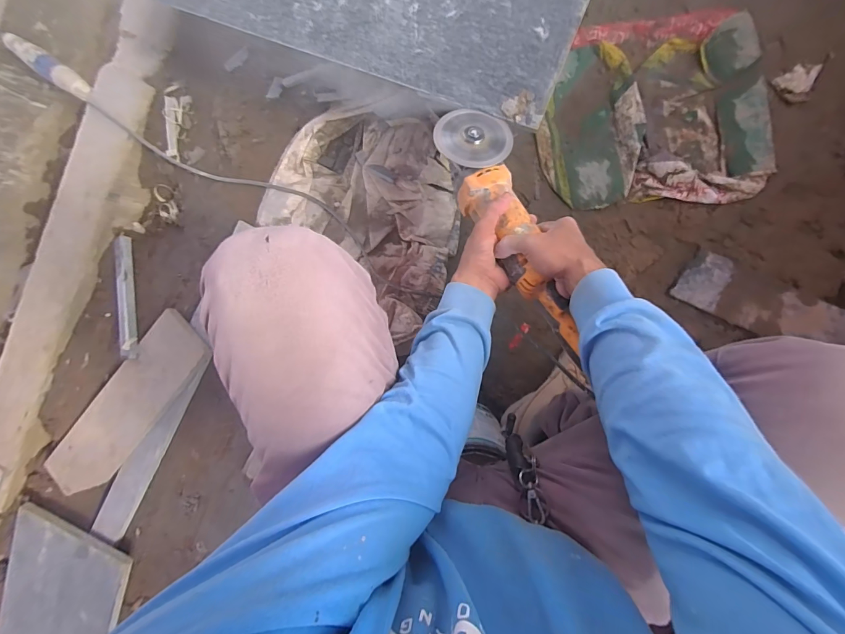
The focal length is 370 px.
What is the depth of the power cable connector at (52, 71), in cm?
78.9
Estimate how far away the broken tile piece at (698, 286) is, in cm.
66.8
